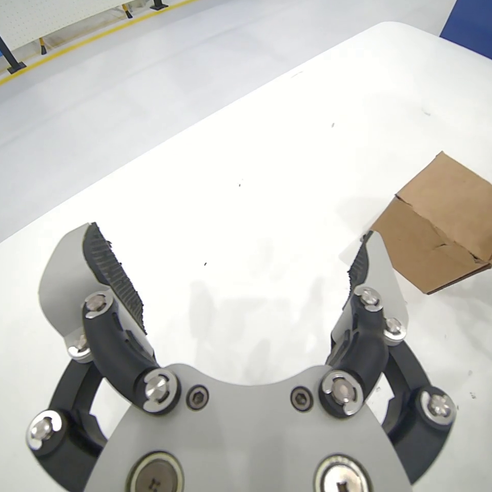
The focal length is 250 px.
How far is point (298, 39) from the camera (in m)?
1.869
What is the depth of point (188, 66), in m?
1.704
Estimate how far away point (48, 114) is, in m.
1.495
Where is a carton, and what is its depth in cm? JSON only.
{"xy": [447, 228], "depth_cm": 18.5}
